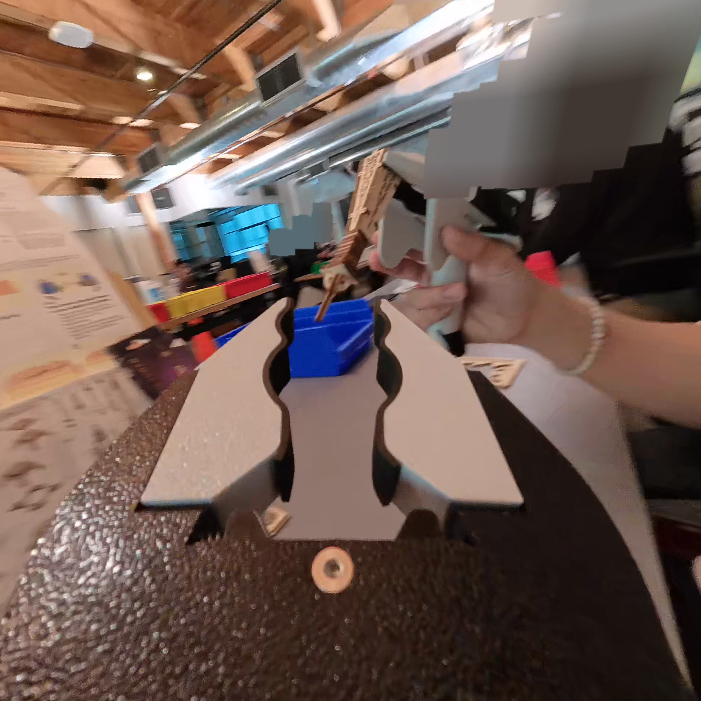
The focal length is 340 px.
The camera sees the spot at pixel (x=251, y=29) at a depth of 3.674 metres.
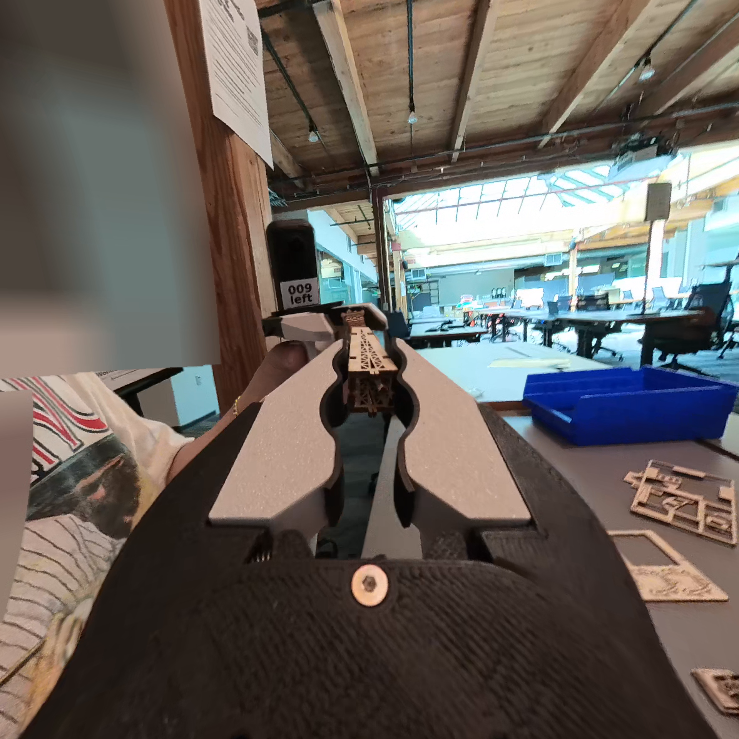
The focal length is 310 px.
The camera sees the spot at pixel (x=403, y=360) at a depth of 0.115 metres.
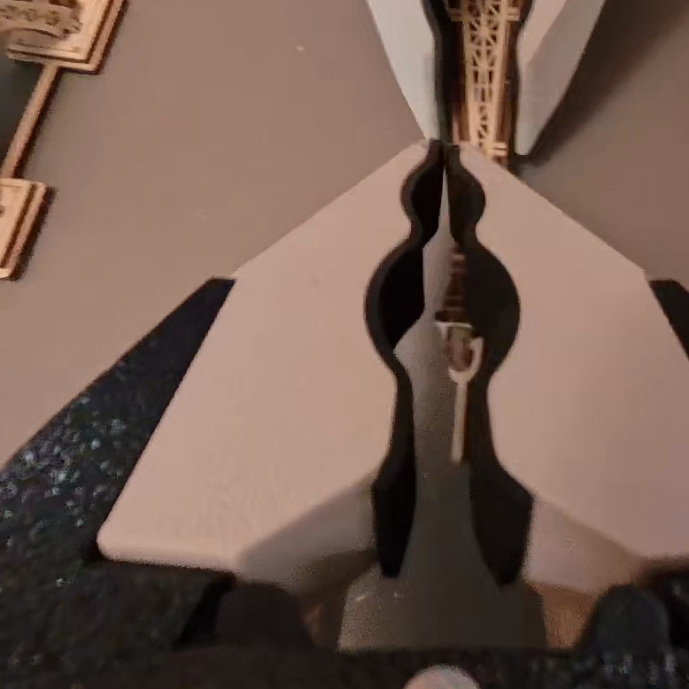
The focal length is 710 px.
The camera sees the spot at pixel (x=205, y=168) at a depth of 0.184 metres.
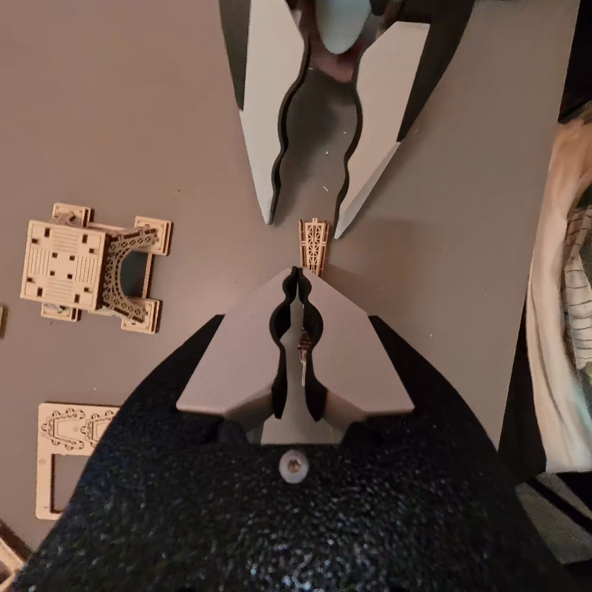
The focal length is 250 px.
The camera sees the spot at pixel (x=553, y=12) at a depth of 0.178 metres.
